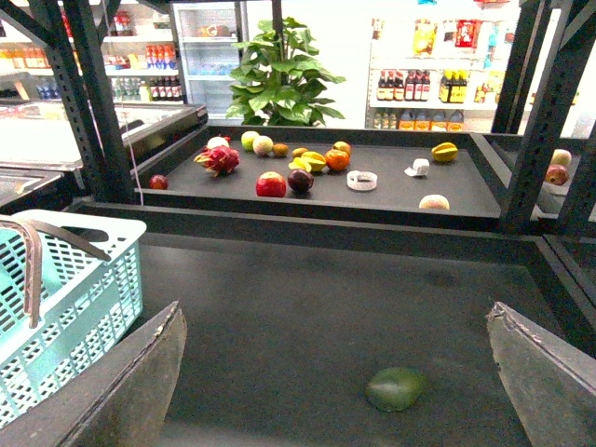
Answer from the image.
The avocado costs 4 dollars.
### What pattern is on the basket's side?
The basket's side has a grid of small holes.

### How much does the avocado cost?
4 dollars

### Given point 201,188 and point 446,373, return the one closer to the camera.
point 446,373

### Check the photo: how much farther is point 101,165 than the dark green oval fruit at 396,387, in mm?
456mm

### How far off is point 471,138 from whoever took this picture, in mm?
1433mm

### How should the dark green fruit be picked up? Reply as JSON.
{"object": "dark green fruit", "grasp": "close the jaws across its narrower width", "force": "gentle, to avoid bruising"}

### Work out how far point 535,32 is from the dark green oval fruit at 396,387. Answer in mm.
1703mm

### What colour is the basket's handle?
The basket's handle is brown.

